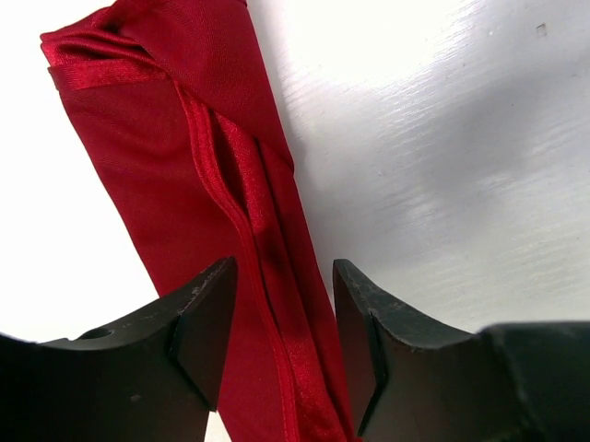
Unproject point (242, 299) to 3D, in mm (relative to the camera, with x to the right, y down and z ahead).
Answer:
(-27, 36, 178)

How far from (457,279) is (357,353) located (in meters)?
0.099

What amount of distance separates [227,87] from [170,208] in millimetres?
63

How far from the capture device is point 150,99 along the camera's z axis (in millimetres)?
145

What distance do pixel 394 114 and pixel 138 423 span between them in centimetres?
13.7

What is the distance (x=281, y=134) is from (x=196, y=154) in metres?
0.036

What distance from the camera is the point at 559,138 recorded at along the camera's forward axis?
0.146 meters

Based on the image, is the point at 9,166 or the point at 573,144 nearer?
the point at 573,144

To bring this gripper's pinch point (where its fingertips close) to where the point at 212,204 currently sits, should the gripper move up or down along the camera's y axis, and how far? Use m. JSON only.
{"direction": "up", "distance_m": 0.026}

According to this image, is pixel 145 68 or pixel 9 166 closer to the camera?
pixel 145 68

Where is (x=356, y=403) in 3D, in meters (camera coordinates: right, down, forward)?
(0.016, 0.049, 0.098)

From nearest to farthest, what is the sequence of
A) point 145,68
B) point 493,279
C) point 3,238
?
point 145,68, point 493,279, point 3,238

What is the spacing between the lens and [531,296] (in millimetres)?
171

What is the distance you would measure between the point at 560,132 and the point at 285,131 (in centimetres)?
11.3

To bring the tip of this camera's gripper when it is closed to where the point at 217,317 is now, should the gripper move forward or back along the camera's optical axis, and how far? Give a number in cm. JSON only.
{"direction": "back", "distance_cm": 3.3}

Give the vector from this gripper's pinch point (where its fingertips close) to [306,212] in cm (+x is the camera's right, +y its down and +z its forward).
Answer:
(1.0, -2.3, 1.9)

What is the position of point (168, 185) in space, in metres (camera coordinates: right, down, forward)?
(-0.057, -0.018, 0.160)

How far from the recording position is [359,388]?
0.092 meters

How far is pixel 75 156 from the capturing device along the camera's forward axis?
0.170 meters

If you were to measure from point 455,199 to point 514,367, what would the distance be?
0.138 meters

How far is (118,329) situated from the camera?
7.9 cm

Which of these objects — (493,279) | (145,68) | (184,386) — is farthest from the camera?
(493,279)

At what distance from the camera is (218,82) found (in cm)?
13.4

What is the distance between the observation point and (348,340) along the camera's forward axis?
111 mm

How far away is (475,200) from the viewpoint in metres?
0.158

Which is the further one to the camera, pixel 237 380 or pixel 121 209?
pixel 237 380

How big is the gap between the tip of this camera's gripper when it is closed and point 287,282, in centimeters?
2.2
